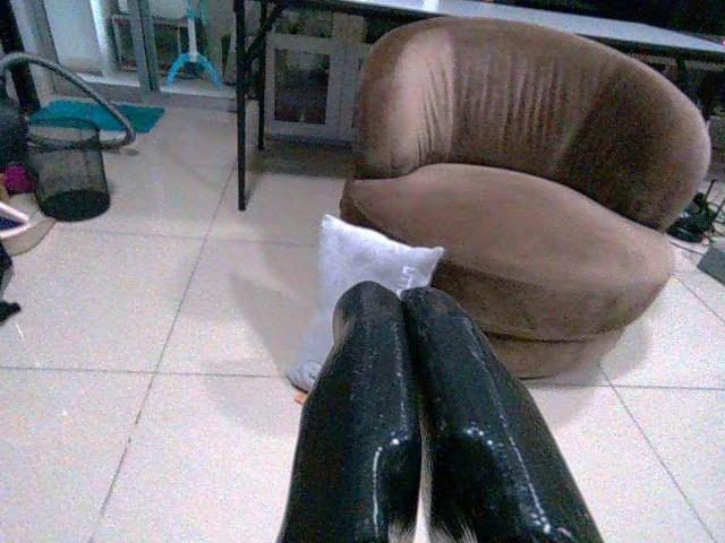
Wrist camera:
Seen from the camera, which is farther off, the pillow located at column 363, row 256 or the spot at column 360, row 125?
The spot at column 360, row 125

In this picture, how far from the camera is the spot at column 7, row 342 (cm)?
101.4 centimeters

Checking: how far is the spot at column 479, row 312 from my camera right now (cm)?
94.0 centimeters

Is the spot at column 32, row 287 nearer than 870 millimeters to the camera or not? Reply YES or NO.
NO

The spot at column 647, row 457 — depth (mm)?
984 millimeters

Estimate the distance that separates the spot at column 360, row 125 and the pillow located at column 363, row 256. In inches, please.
13.1 inches

